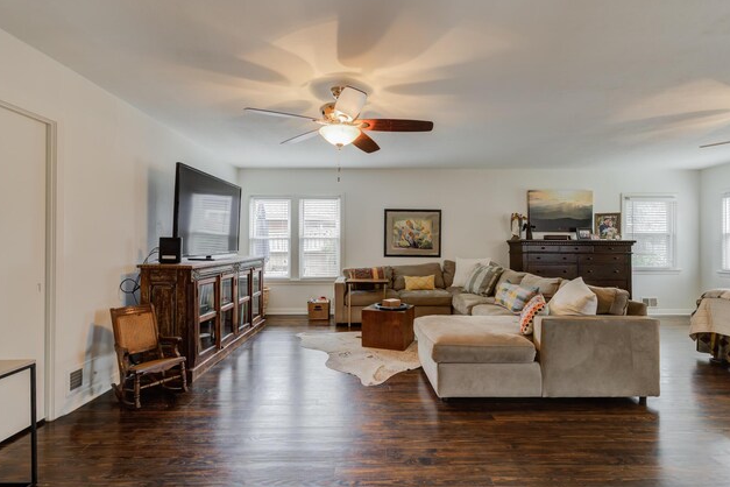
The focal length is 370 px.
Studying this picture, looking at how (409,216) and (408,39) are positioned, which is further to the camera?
(409,216)

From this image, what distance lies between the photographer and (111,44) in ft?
8.01

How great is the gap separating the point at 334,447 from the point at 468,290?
12.8 feet

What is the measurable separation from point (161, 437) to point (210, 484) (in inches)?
28.0

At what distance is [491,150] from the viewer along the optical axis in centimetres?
535

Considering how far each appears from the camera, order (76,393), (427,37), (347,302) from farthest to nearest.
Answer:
1. (347,302)
2. (76,393)
3. (427,37)

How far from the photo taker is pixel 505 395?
2984 millimetres

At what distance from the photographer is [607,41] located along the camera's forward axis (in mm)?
2389

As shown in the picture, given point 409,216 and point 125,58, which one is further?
point 409,216

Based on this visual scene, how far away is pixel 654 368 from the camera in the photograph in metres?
3.02

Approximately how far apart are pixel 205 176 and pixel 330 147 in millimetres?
1694

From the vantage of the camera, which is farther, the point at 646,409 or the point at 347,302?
the point at 347,302

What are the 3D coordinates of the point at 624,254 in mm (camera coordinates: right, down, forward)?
(4218, 179, 6084)

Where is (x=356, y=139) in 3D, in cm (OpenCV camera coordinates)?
(-8, -97, 346)

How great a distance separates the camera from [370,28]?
88.1 inches

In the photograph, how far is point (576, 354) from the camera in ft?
9.86

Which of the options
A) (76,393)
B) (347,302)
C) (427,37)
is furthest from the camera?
(347,302)

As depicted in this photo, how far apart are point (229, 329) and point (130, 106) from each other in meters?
2.60

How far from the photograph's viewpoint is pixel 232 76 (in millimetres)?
2892

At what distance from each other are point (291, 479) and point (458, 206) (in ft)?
18.1

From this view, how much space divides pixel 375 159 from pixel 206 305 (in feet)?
11.0

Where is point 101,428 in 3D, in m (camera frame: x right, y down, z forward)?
(-1.85, 1.30, 2.60)

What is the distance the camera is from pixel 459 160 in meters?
5.97
